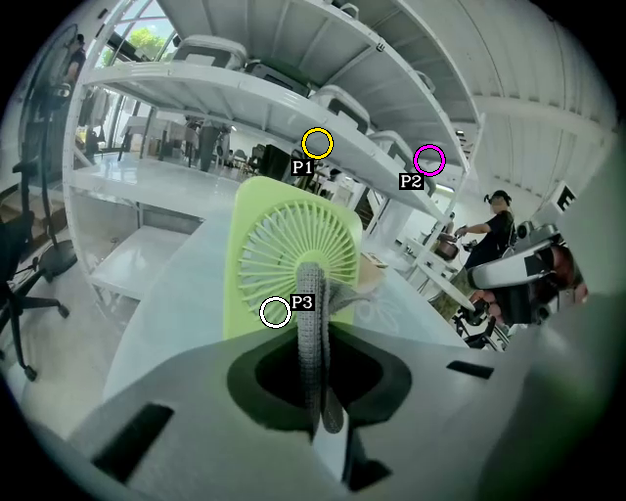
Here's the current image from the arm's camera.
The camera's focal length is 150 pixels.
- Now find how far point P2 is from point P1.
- roughly 1026mm
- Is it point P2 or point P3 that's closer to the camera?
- point P3
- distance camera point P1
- roughly 642mm
